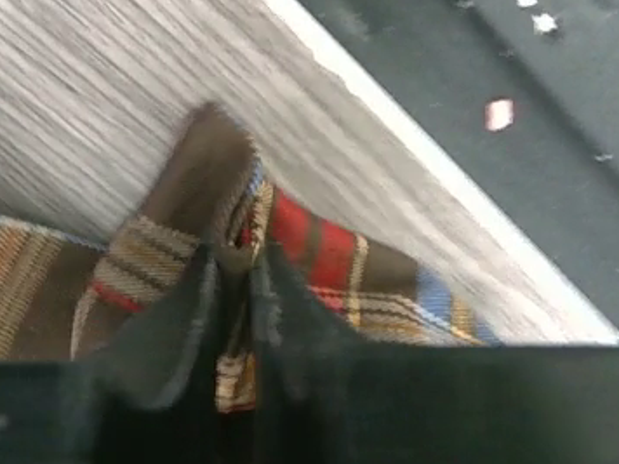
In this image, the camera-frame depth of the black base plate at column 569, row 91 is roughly 0.133 m.
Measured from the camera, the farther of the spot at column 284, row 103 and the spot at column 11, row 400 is the spot at column 284, row 103.
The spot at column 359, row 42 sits 0.127 m from the camera.
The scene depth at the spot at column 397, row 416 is 0.034 m.
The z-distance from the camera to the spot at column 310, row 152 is 0.140 m.
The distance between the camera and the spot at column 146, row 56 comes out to 0.126 m.
